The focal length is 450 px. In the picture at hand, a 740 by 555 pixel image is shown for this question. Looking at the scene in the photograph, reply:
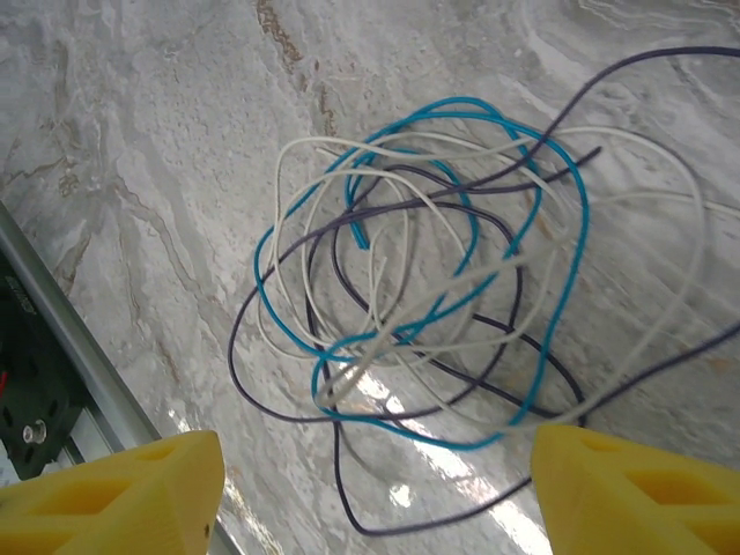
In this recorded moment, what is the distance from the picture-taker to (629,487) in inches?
2.58

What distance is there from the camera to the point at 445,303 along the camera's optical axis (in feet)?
0.520

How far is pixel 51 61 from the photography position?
320 mm

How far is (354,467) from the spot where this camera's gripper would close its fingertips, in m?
0.083

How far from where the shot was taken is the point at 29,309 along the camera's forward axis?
0.285m

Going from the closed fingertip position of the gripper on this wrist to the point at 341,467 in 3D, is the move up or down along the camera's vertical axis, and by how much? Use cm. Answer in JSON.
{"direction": "down", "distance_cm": 3.6}

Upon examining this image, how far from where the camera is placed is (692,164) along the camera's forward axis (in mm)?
128

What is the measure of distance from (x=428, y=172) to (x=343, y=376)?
82 mm

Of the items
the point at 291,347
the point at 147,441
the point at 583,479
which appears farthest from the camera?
the point at 147,441

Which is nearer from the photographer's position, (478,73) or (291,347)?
(478,73)

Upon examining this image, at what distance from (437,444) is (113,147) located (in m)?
0.252

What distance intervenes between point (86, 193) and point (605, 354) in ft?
0.974

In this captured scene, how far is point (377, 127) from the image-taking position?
180mm

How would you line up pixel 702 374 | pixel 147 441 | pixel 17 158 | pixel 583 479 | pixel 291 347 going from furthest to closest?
pixel 17 158, pixel 147 441, pixel 291 347, pixel 702 374, pixel 583 479

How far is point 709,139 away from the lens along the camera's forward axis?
0.126m

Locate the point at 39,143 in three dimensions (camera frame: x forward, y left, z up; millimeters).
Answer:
(315, 234, 95)

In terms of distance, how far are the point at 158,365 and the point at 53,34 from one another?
270 millimetres

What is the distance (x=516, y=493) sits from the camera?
0.460ft

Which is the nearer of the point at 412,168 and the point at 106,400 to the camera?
the point at 412,168

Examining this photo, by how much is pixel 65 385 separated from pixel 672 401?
28.8 centimetres

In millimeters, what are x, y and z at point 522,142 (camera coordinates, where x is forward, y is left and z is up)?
(150, -50, 45)

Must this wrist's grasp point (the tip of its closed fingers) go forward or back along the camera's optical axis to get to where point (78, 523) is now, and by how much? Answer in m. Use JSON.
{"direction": "back", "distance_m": 0.034}

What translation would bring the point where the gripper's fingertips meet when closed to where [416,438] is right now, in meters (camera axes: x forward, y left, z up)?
(0.063, -0.015, -0.020)

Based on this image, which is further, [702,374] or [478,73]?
[478,73]

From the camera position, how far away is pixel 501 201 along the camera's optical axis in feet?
0.502

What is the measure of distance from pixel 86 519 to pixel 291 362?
12.8 centimetres

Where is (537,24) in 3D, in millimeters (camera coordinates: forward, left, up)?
(154, -57, 87)
